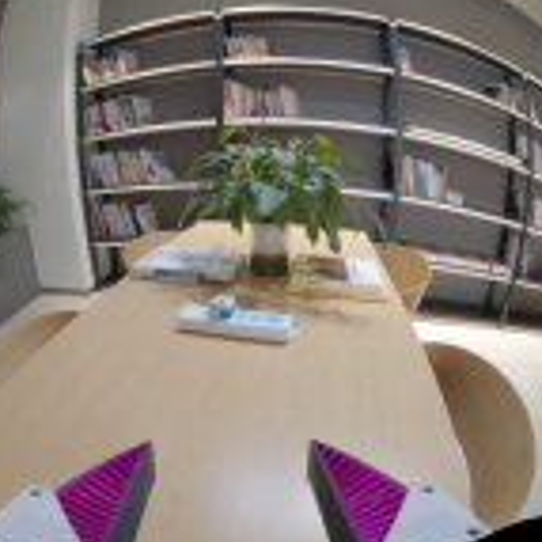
**Question:** How distant is the spot at x=415, y=320 from the spot at x=244, y=278, in millimetres? Format: JSON
**Answer:** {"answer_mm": 1762}

**Question:** 2000 mm: is the spot at x=339, y=293 farther than that from the camera? Format: JSON
**Answer:** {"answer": false}

**Question:** From where this photo was taken, how far away is the spot at x=327, y=217, in millimetres? Format: JSON
**Answer:** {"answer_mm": 674}

**Question:** The spot at x=415, y=320 is how far from the camera, in millimetres? Format: JSON
**Answer:** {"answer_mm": 2153}

